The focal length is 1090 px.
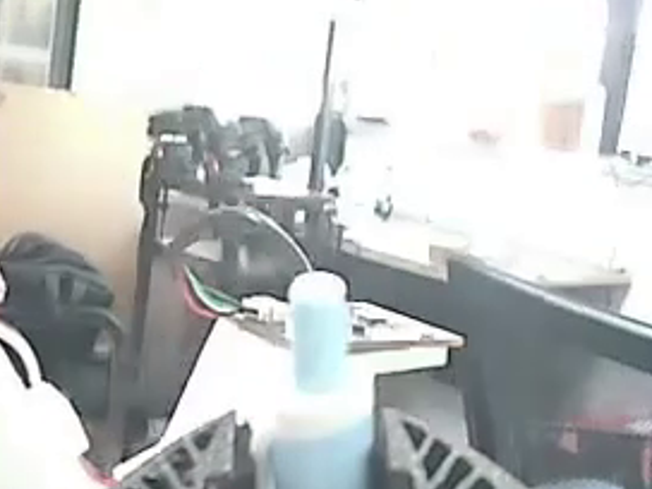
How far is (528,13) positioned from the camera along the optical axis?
10.208ft

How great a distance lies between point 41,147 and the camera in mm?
2525

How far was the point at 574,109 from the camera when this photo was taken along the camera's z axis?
298.3 cm

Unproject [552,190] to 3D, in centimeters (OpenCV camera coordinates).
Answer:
(59.7, -14.2, 283.8)

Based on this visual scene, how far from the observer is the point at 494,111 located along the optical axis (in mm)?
3192

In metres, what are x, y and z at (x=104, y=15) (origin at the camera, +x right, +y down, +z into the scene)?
(-0.701, -0.726, 3.488)

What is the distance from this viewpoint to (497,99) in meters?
3.18

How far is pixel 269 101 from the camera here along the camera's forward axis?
12.063 ft

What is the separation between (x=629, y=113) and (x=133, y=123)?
1312 millimetres

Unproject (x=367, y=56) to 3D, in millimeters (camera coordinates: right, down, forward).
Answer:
(138, -619, 3570)

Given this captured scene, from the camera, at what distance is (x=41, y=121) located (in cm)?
252.7

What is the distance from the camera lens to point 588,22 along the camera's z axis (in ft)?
9.70

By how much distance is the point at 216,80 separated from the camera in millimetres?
3615
